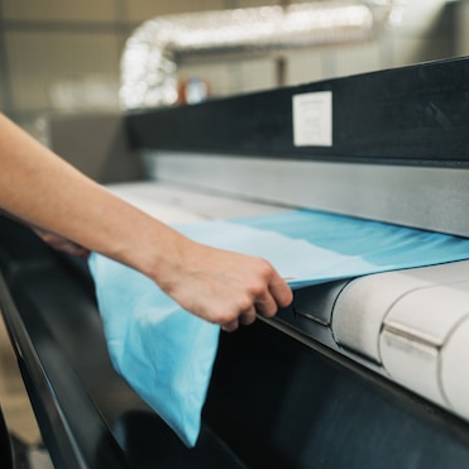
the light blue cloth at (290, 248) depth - 1.154 m
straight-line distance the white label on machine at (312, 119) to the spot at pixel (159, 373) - 0.474 m
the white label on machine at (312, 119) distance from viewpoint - 1.316 m
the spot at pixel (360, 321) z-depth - 0.937 m
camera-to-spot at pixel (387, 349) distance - 0.902 m
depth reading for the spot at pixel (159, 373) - 1.000 m
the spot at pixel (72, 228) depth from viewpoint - 0.946 m
